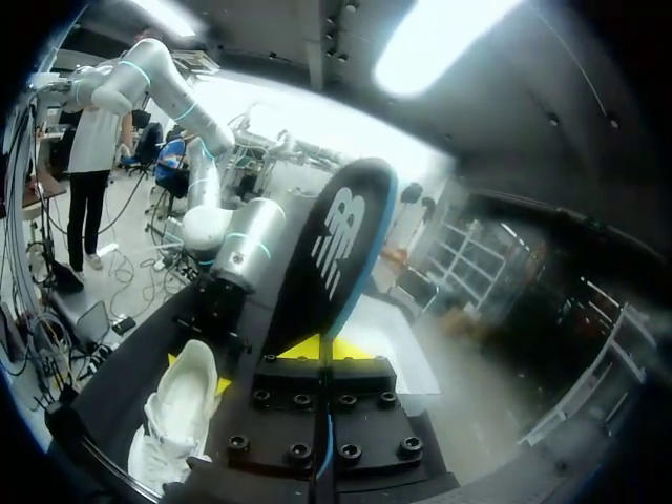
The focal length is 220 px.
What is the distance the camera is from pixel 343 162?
1514 mm

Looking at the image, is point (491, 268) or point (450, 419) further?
point (491, 268)

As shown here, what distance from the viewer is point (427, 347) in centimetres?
225.9

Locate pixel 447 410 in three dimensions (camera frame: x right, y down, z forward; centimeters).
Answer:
(102.3, 135.5, 135.4)

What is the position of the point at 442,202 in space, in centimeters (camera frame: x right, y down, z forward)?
(254.4, -114.3, 443.6)

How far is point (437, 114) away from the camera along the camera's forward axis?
10.443 feet

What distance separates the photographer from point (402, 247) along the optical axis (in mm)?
4733

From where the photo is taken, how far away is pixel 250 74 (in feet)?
11.65

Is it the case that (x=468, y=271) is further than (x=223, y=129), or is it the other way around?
(x=468, y=271)

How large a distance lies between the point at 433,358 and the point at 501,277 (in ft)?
4.98

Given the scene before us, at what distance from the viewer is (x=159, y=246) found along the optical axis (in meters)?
1.67

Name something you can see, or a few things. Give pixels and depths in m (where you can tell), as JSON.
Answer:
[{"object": "insole", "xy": [334, 253]}, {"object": "sneaker", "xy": [180, 411], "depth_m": 0.186}]

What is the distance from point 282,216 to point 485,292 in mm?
3254

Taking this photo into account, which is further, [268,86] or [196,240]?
[268,86]

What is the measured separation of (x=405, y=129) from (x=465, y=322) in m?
3.85

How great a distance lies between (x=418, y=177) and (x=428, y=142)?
0.87 m

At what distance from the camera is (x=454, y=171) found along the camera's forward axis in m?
4.25

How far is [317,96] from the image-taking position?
376.4 centimetres
